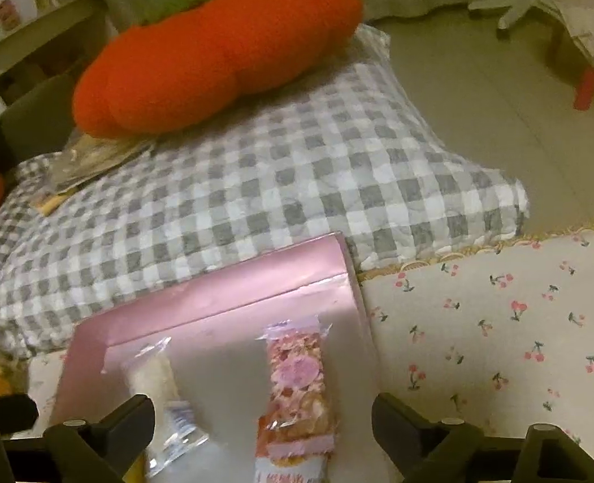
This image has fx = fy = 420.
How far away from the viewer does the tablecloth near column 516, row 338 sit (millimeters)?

Around 244 mm.

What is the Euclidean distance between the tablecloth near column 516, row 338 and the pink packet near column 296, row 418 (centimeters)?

They're about 15.2 cm apart.

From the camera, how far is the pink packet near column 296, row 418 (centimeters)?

The depth is 22.2 cm.

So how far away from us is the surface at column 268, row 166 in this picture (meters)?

Depth: 0.353 m.

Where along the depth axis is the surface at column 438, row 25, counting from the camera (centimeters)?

That's 155.2 cm.

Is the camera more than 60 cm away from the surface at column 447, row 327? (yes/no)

no

